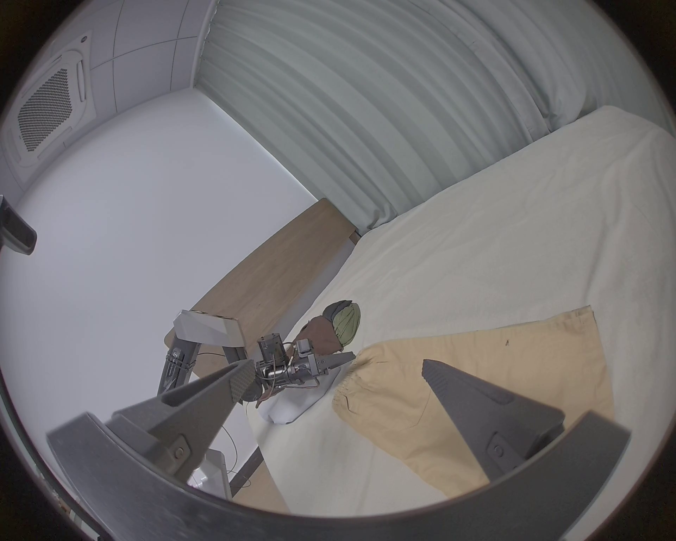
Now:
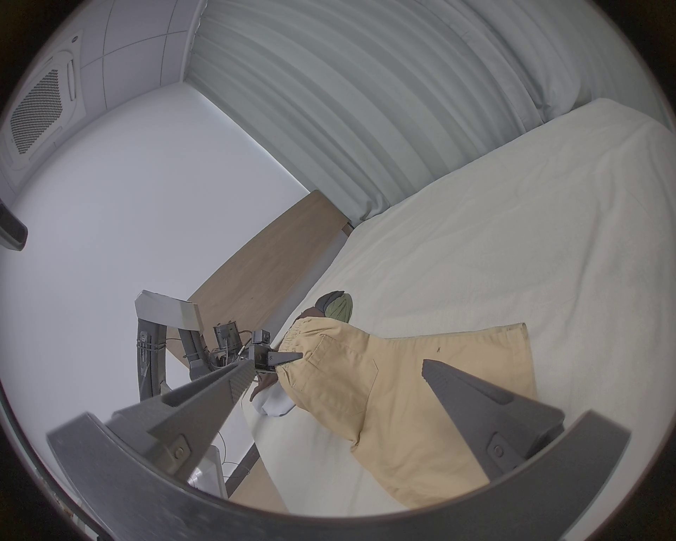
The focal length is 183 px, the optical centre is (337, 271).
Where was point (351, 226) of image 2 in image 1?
[358, 235]
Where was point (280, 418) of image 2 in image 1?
[287, 425]
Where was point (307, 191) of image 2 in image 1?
[315, 199]
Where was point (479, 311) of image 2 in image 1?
[487, 325]
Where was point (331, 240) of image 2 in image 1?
[338, 248]
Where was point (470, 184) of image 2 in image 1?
[478, 194]
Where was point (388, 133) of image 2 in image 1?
[397, 143]
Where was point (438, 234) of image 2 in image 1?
[446, 245]
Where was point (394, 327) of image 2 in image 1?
[403, 339]
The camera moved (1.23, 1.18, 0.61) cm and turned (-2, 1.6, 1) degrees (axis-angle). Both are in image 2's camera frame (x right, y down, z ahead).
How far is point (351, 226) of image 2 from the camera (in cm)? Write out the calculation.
In image 1: (358, 235)
Lens distortion: small
Without the rotation = (358, 235) rotated by (2, -1.6, -1) degrees = (352, 228)
Disparity in y = 228 − 226 = 2 px, too small to triangulate
Depth ≈ 153.2 cm
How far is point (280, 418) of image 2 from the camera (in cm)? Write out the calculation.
In image 1: (287, 425)
Lens distortion: too large to triangulate
Depth ≈ 41.5 cm
